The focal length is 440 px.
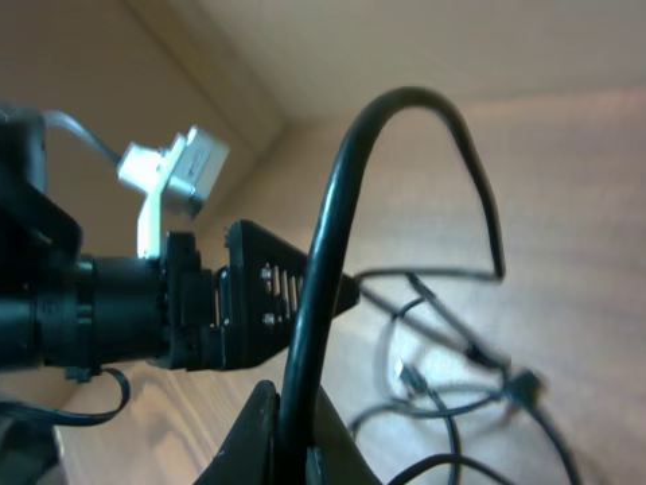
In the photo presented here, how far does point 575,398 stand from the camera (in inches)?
13.42

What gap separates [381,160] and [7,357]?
1.893 feet

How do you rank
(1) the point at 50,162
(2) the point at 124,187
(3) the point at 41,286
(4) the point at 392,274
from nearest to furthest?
(3) the point at 41,286 < (4) the point at 392,274 < (1) the point at 50,162 < (2) the point at 124,187

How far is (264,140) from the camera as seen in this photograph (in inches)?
38.06

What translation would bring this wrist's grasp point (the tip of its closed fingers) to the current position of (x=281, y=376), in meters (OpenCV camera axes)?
(-0.043, 0.126, 0.427)

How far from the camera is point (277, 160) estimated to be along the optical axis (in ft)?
2.934

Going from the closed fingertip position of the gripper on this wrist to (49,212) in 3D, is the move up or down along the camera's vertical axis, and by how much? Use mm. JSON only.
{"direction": "up", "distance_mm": 48}

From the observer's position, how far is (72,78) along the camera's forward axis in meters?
0.725

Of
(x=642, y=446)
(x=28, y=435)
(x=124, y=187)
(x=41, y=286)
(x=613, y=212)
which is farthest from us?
(x=28, y=435)

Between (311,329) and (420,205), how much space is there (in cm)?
51.5

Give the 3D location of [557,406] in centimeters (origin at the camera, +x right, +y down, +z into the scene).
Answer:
(17.8, 12.5, 34.3)

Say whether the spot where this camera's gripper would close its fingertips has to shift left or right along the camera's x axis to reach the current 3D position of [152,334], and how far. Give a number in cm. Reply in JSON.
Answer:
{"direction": "left", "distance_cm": 7.5}

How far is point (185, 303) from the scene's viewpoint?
0.192 m

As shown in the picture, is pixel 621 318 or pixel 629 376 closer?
pixel 629 376

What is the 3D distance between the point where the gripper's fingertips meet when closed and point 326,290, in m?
0.034

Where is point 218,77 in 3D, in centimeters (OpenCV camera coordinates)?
(-21.4, -33.7, 87.6)

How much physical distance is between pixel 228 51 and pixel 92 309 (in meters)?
0.802

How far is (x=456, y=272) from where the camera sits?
0.469 meters

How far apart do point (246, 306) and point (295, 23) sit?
2.155 ft

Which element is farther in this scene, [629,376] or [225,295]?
[629,376]

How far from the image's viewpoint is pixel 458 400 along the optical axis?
0.388 m

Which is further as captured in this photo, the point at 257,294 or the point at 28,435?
the point at 28,435

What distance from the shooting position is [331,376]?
1.580ft

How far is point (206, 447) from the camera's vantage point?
52.1 centimetres

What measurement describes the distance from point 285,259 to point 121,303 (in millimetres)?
80

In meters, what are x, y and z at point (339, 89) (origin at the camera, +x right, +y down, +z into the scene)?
(0.029, -0.279, 0.801)

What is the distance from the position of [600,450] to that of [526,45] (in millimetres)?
437
